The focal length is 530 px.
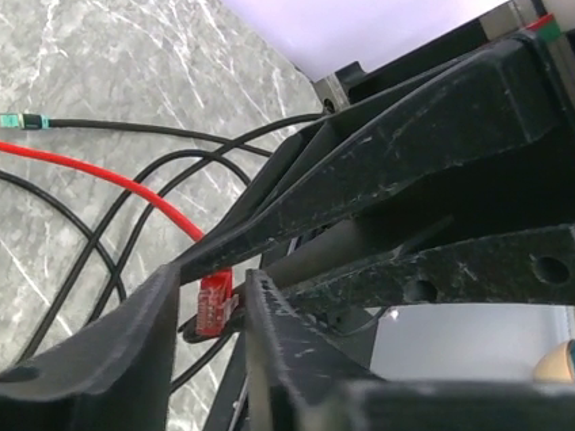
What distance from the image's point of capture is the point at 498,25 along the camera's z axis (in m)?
0.131

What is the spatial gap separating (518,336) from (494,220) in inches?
28.90

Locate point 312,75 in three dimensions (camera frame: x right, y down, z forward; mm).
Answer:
(36, -208, 797)

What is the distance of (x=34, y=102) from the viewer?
17.35 inches

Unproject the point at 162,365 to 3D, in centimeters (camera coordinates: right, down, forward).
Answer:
(-3.0, 3.6, 12.3)

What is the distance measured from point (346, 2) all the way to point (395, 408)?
2.431ft

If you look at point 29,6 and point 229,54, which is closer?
point 29,6

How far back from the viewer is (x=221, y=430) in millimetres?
429

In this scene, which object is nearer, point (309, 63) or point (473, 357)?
point (473, 357)

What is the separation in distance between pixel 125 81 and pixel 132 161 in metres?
0.094

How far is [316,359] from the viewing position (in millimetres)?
84

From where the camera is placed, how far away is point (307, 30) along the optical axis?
0.749m

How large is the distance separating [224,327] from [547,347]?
80.2 cm

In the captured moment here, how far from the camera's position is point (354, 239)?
0.169m

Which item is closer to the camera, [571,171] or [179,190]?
[571,171]

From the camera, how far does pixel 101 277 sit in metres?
0.413

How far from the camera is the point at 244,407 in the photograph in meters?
0.453
